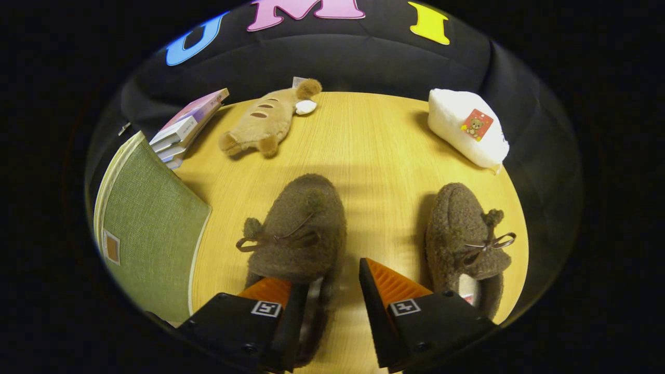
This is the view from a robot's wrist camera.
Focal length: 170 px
Would you say point (344,317) is behind point (292,151), depth-wise, from the camera's view? Write 1 for yes and 0 for no.
Answer: 0
Can you estimate how far point (290,93) is from point (344,317)? Tell me briefly.
Answer: The segment joining point (344,317) and point (290,93) has a length of 441 millimeters.
How much is the distance from point (429,141) to point (220,137)? Tell me briefly.
Answer: The Euclidean distance from point (429,141) to point (220,137) measures 386 millimeters.
What distance separates point (467,181) from point (292,151)? Tell me briefly.
Answer: Measured in 3D, the distance from point (467,181) to point (292,151) is 307 millimeters.
What is the depth value of point (220,137)? Tell me briefly.
Answer: The estimated depth of point (220,137) from the camera is 226 millimeters.
does point (429,141) exceed 400 millimeters in distance from the camera
Write 1 for yes and 0 for no.
Answer: 0
